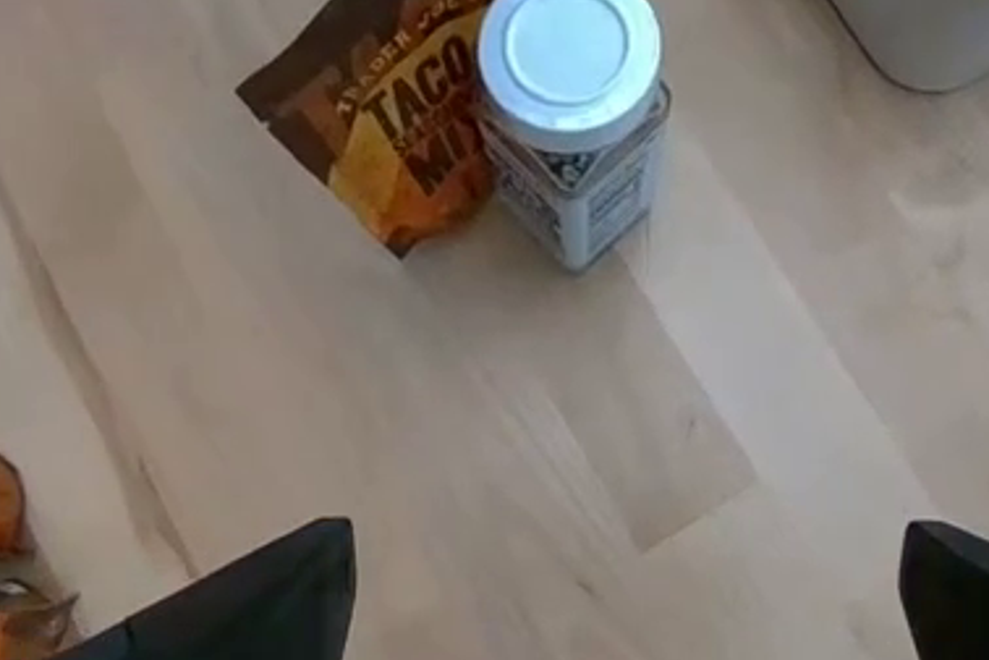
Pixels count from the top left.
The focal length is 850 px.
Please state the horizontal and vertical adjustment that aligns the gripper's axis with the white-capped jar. 0.00 m to the left; 0.05 m up.
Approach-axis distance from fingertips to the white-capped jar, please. 0.12 m.
